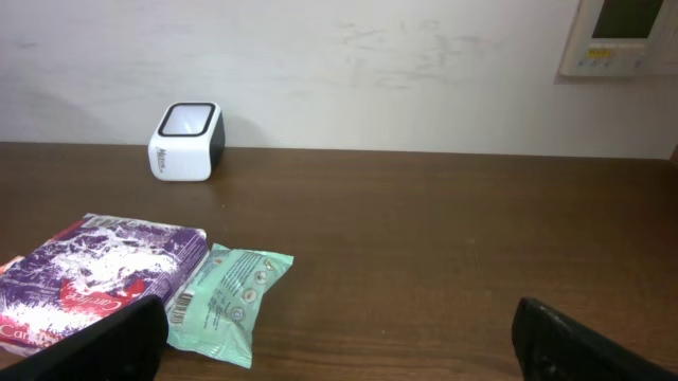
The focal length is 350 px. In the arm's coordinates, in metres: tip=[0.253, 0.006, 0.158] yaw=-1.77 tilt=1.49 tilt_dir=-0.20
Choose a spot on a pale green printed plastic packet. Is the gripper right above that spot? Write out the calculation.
Pale green printed plastic packet: at (213, 312)
Spot straight below the gripper: below the image
Offset right in the image: about -0.091 m
Offset up in the image: about 0.112 m
Image right, in the arm's axes = (cos(yaw), sin(yaw)) = (cos(-1.77), sin(-1.77)) = (-0.198, -0.980)
Image up, in the arm's axes = (-sin(yaw), cos(yaw)) = (0.980, -0.198)
Move = offset right * image right + offset up * image up = -0.091 * (-0.198, -0.980) + 0.112 * (0.980, -0.198) = (0.128, 0.067) m
Goal = tip + move = (0.253, 0.006) + (0.128, 0.067) = (0.381, 0.073) m
Distance to move = sqrt(0.128^2 + 0.067^2) = 0.144 m
Lined up (within 0.02 m)? 0.144 >= 0.02, so no
